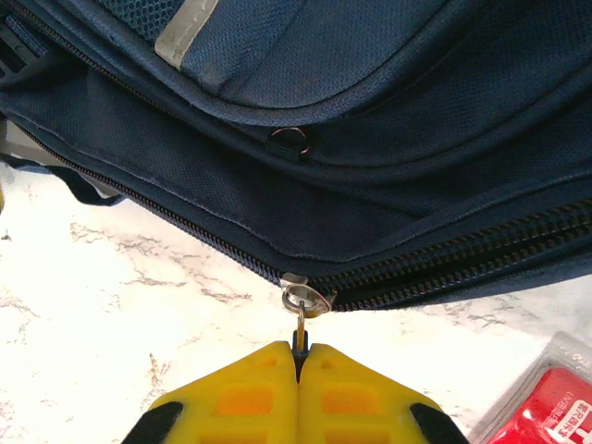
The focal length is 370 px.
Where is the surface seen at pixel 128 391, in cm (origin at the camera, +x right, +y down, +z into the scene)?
(-10.5, 10.5, 22.6)

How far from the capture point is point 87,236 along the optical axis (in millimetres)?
218

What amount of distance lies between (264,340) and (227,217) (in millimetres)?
102

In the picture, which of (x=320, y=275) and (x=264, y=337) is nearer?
(x=320, y=275)

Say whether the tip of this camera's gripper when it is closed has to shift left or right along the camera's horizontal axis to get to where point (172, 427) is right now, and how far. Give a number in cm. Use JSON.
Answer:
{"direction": "left", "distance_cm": 2.0}

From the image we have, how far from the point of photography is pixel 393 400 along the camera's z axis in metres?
0.065

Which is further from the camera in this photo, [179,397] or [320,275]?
[320,275]

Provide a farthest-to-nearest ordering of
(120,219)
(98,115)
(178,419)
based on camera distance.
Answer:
1. (120,219)
2. (98,115)
3. (178,419)

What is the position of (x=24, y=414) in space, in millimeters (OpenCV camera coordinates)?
(-198, 138, 263)

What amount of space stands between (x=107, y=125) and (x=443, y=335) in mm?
159

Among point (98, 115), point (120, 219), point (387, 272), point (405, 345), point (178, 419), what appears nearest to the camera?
point (178, 419)

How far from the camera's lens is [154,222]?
0.658 feet

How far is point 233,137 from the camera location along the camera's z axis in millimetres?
110

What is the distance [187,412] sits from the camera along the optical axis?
0.061m

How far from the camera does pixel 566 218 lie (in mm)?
79

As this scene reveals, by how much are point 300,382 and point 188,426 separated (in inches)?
0.90

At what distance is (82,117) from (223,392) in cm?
11.2

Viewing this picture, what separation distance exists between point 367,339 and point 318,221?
0.086m

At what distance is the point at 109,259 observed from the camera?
215 mm

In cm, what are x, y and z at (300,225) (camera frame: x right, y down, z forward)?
(0.1, 0.0, 11.0)

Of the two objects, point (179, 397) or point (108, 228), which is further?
point (108, 228)

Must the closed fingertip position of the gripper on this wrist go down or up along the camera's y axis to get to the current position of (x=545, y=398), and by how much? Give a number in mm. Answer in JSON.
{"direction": "down", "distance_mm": 34}

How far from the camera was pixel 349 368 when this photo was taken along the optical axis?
0.076 meters

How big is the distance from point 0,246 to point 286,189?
23.8 centimetres

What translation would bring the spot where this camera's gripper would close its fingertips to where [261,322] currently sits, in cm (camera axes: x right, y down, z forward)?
(-1.8, 1.4, 9.5)

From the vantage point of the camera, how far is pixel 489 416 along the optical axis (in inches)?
6.23

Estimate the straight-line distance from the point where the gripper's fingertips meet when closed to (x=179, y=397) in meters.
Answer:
0.035
